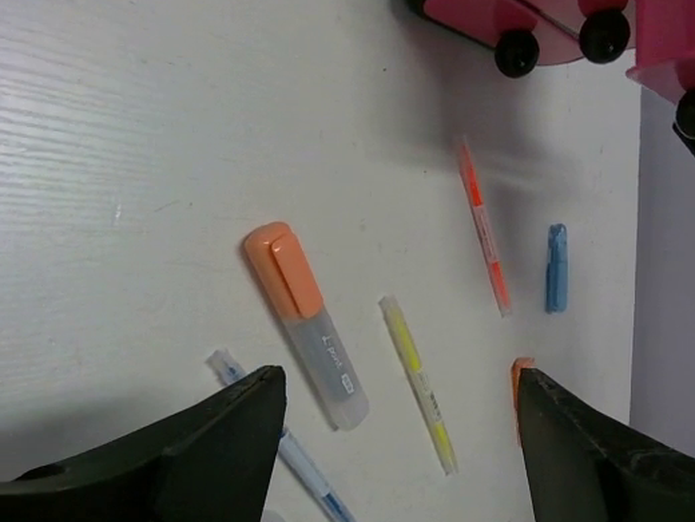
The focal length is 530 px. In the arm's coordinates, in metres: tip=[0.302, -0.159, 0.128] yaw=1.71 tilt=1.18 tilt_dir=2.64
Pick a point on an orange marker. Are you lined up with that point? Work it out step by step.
Orange marker: pixel (464, 157)
Going straight down, the gripper lands at: (178, 352)
Error right in the image ≈ 0.209 m
Error up in the image ≈ 0.120 m
Image right, in the arm's axes = (cos(yaw), sin(yaw)) = (cos(1.71), sin(1.71)) = (-0.139, 0.990)
Image up, in the arm's axes = (-sin(yaw), cos(yaw)) = (-0.990, -0.139)
Move = error right × image right + error up × image up = 0.209 × (-0.139, 0.990) + 0.120 × (-0.990, -0.139) = (-0.148, 0.190) m
Goal = tip + move = (0.302, -0.159) + (-0.148, 0.190) = (0.154, 0.031) m
Distance to move = √((-0.148)² + 0.190²) = 0.241 m
Lined up (within 0.02 m)? 0.241 ≥ 0.02, so no
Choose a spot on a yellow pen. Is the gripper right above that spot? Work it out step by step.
Yellow pen: pixel (402, 340)
Going straight down, the gripper lands at: (178, 352)
Error right in the image ≈ 0.143 m
Error up in the image ≈ -0.005 m, after correcting for the viewing angle (in raw pixels, the point is above the landing spot)
Image right, in the arm's axes = (cos(yaw), sin(yaw)) = (cos(1.71), sin(1.71)) = (-0.139, 0.990)
Image up, in the arm's axes = (-sin(yaw), cos(yaw)) = (-0.990, -0.139)
Move = error right × image right + error up × image up = 0.143 × (-0.139, 0.990) + (-0.005) × (-0.990, -0.139) = (-0.015, 0.142) m
Goal = tip + move = (0.302, -0.159) + (-0.015, 0.142) = (0.287, -0.017) m
Distance to move = √((-0.015)² + 0.142²) = 0.143 m
Lined up (within 0.02 m)? 0.143 ≥ 0.02, so no
